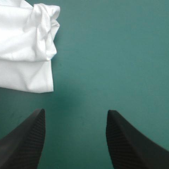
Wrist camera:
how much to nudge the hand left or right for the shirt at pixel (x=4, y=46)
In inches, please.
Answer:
Left 3.8 in.
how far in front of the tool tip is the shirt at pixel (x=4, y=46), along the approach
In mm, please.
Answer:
137 mm.
